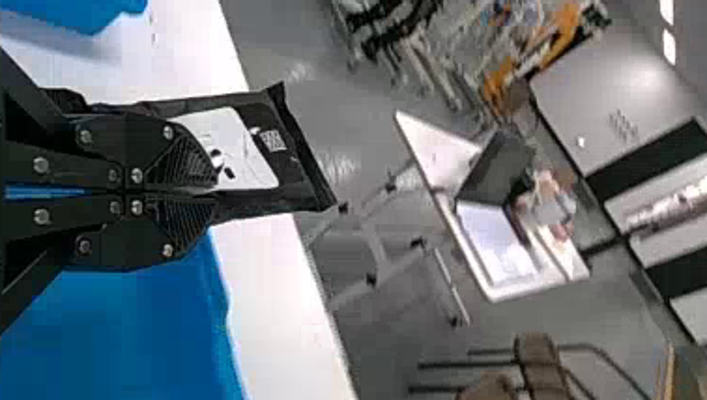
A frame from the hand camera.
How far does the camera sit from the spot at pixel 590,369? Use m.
Around 3.708 m.
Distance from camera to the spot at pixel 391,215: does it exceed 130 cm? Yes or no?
Yes.
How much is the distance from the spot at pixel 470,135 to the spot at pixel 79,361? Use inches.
~178.3 in
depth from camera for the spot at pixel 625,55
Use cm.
The spot at pixel 625,55 sits about 813.5 cm away.
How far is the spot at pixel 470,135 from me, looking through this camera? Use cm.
Close to 448.8 cm.
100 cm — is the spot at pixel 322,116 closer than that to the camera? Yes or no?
No.
